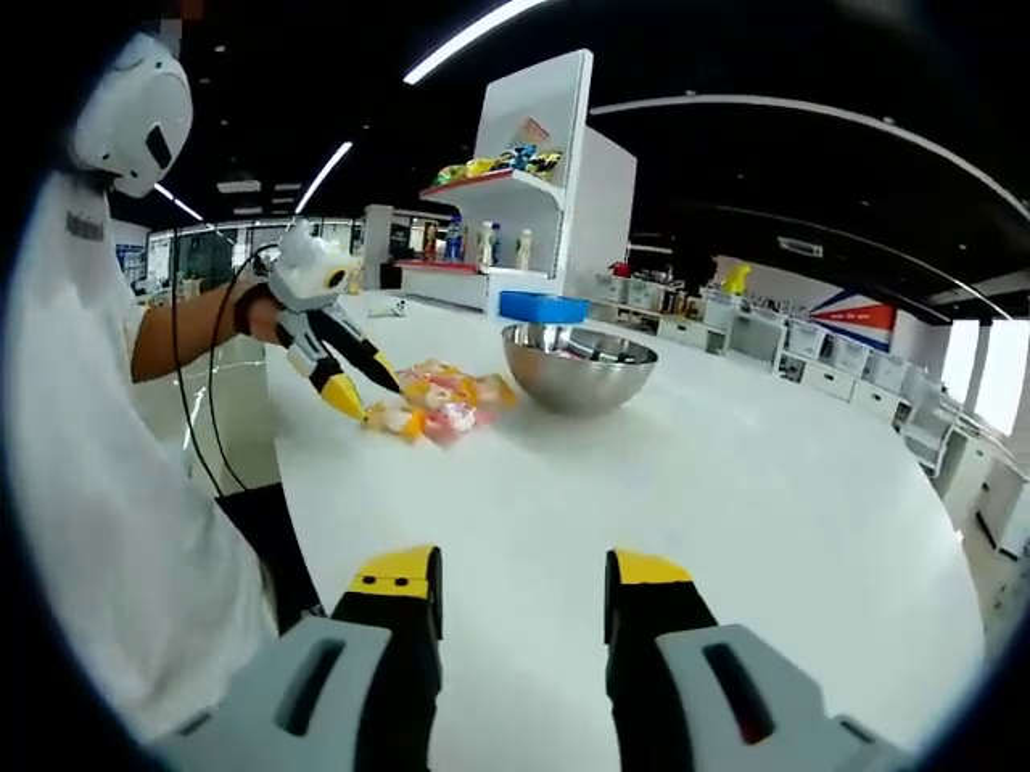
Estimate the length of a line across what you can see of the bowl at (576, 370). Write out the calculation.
Real size: about 15.9 cm
Edges: (505, 357), (643, 385)
Size in pixels = sqrt((643 - 505)^2 + (385 - 357)^2) = 141 px
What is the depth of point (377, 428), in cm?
32.9
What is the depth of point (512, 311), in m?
1.132
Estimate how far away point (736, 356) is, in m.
2.079
